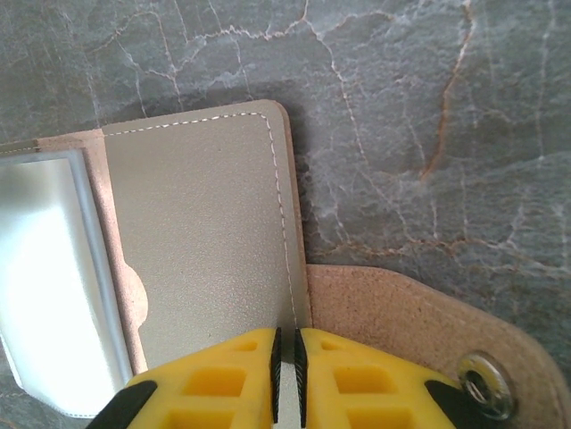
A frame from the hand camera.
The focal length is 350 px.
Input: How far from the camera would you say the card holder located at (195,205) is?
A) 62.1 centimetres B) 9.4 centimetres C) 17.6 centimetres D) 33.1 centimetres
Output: B
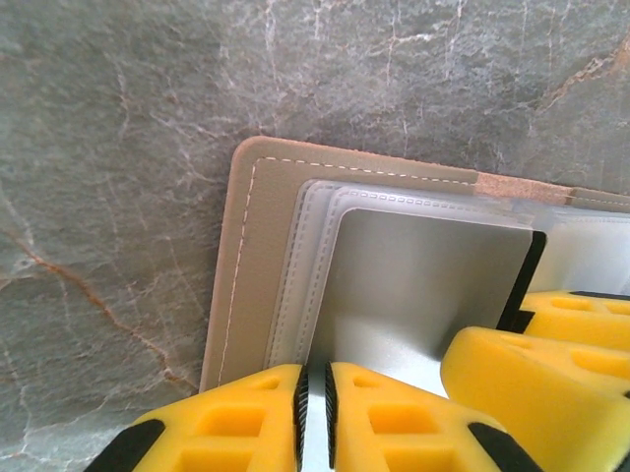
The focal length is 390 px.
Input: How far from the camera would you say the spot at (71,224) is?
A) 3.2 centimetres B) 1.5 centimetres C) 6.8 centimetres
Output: C
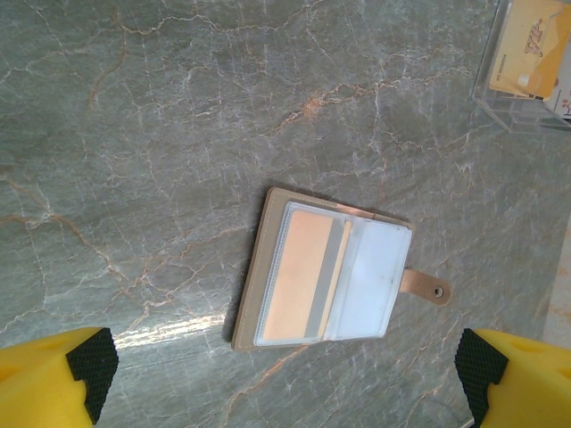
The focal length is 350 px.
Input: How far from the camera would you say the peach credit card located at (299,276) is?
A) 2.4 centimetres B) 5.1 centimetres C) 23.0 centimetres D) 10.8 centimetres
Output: C
